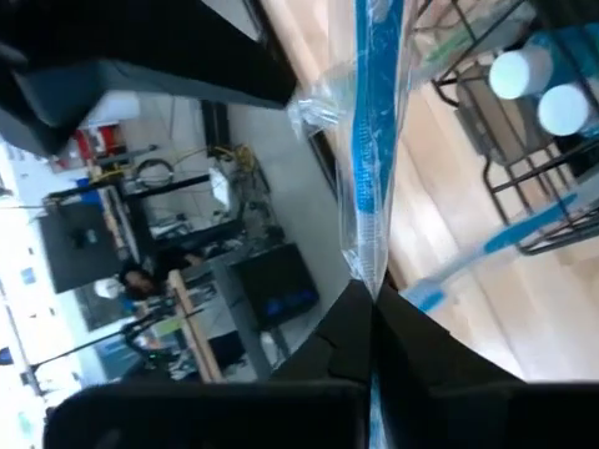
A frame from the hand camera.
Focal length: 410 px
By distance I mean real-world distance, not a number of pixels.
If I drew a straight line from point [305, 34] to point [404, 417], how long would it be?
57.2 cm

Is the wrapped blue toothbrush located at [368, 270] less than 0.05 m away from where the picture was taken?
nope

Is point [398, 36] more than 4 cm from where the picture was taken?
yep

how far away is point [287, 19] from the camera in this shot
58.6 cm

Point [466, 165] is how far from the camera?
36.4 cm

